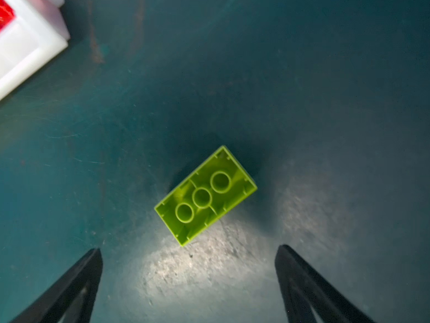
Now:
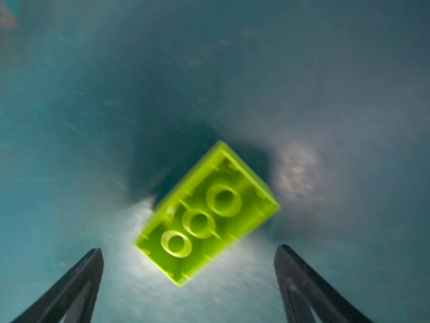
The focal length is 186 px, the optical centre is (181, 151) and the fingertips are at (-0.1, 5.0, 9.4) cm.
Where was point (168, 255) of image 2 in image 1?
[177, 221]
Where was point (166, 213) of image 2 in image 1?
[181, 189]
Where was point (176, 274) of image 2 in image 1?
[181, 236]
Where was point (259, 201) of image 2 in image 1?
[245, 185]
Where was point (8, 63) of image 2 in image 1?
[92, 82]
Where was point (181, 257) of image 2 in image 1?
[186, 223]
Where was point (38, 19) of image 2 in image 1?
[117, 59]
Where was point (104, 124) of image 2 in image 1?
[145, 127]
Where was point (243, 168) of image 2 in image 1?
[236, 160]
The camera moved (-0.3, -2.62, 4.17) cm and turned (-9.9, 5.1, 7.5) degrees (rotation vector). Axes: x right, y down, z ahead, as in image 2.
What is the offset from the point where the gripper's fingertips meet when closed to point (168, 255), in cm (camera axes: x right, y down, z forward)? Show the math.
In image 1: (177, 221)
Lens distortion: small
With the camera's turn undone = (177, 221) rotated by (9.9, -5.1, -7.5) degrees = (168, 187)
Shift in y = 187 - 255 = -68 px
Pixels from centre = 187 - 151 = 36 px
Depth = (focal length * move down - pixels from centre * move ahead) / shift = (186 * (-2.62) - 36 * 4.17) / (-68) = (-487.32 - 150.12) / (-68) = -637.44 / (-68) = 9.4 cm
Right of the camera: about -0.7 cm
Down from the camera: about 4.9 cm
From the fingertips = (right, down, depth) - fingertips = (-0.7, 4.9, 9.4) - (-0.1, 5.0, 9.4) = (-0.6, -0.1, 0.0) cm
Between the fingers? yes
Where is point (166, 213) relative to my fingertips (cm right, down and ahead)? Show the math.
In image 1: (181, 189)
Lens distortion: small
With the camera's turn undone = (181, 189) rotated by (9.9, -5.1, -7.5) degrees = (167, 157)
Shift in y = 157 - 213 = -56 px
Pixels from centre = 157 - 151 = 6 px
Depth = (focal length * move down - pixels from centre * move ahead) / shift = (186 * (-2.62) - 6 * 4.17) / (-56) = (-487.32 - 25.02) / (-56) = -512.34 / (-56) = 9.1 cm
Right of the camera: about -0.8 cm
Down from the camera: about 2.8 cm
From the fingertips = (right, down, depth) - fingertips = (-0.8, 2.8, 9.1) - (-0.1, 5.0, 9.4) = (-0.7, -2.2, -0.3) cm
Between the fingers? no
